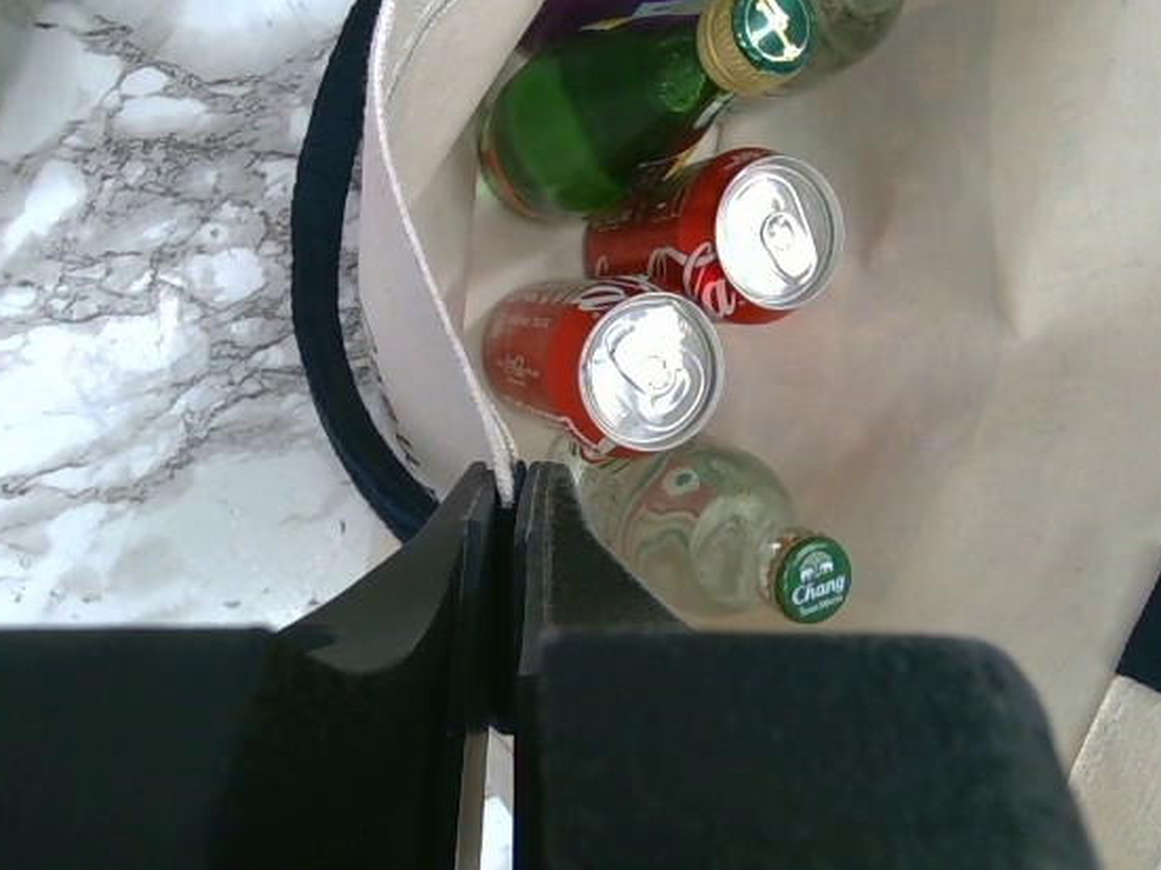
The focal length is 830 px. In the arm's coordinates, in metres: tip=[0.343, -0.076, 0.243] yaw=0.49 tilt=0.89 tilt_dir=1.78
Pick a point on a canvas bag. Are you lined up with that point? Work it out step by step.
Canvas bag: pixel (991, 409)
Where the gripper would land if it went straight down: (367, 408)
Error right in the picture ≈ 0.194 m
Error up in the picture ≈ 0.003 m
Picture right, in the arm's axes = (cos(yaw), sin(yaw)) = (cos(0.49), sin(0.49)) = (0.882, 0.471)
Picture up, in the arm's axes = (-sin(yaw), cos(yaw)) = (-0.471, 0.882)
Move = error right × picture right + error up × picture up = 0.194 × (0.882, 0.471) + 0.003 × (-0.471, 0.882) = (0.170, 0.094) m
New position = tip + move = (0.343, -0.076) + (0.170, 0.094) = (0.513, 0.018) m
Distance to move = √(0.170² + 0.094²) = 0.194 m
Lined up (within 0.02 m)? 0.194 ≥ 0.02, so no
